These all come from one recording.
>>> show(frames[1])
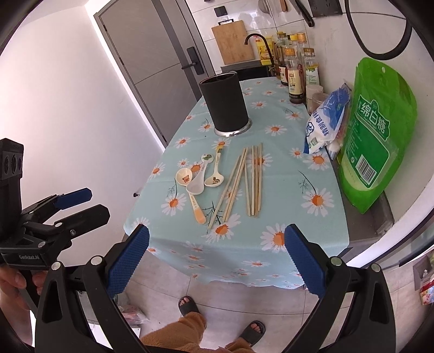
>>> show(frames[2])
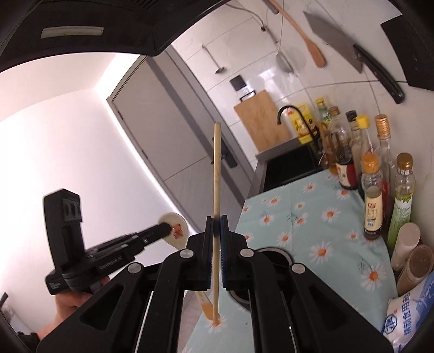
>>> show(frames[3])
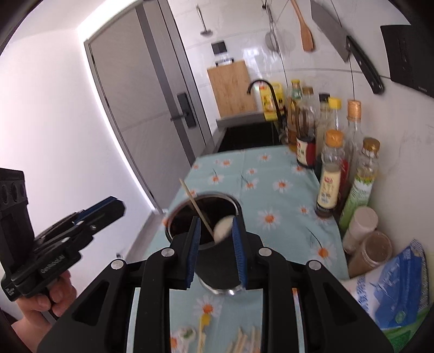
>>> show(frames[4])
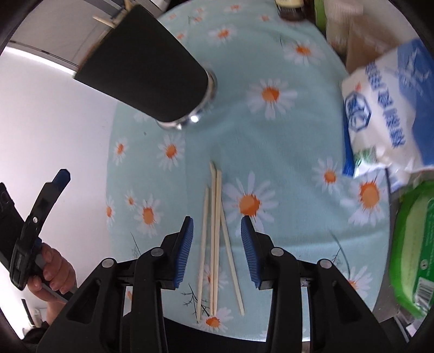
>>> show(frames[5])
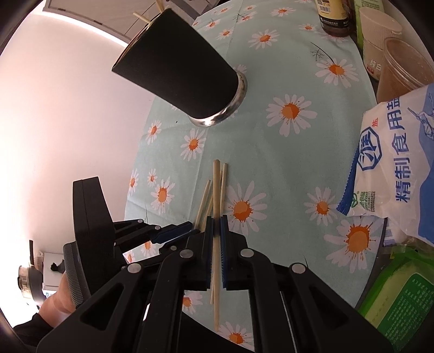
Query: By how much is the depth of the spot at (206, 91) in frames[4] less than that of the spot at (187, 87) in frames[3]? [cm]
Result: 83.6 centimetres
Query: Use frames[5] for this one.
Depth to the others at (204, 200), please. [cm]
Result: 22.5 centimetres
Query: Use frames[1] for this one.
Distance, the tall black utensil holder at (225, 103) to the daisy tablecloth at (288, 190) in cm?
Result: 26.6 centimetres
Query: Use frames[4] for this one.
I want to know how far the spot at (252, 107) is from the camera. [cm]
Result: 18.3 centimetres
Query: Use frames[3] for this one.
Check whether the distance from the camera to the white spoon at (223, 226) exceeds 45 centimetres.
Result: No
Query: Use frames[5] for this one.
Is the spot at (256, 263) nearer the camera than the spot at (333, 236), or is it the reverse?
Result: The spot at (256, 263)
